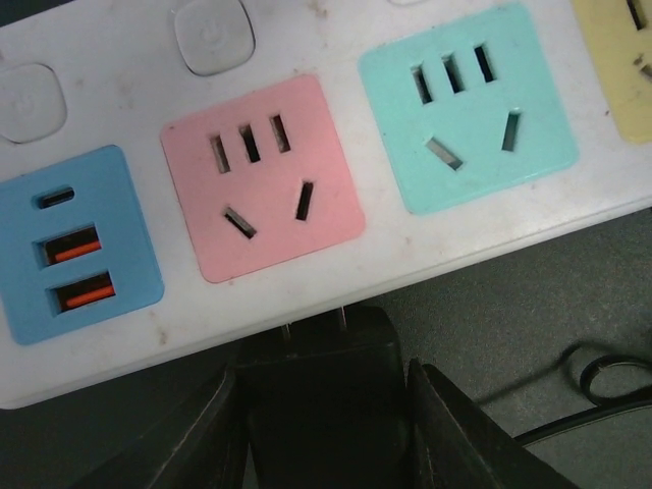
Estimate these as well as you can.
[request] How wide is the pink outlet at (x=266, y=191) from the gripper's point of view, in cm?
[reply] Approximately 3 centimeters.
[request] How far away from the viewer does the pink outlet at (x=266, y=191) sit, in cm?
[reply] Approximately 8 centimeters.
